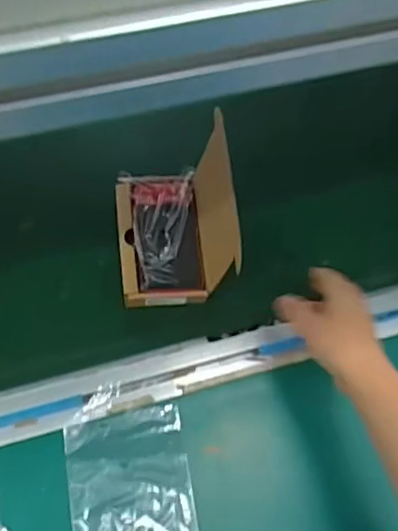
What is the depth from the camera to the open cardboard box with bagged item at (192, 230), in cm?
56.8
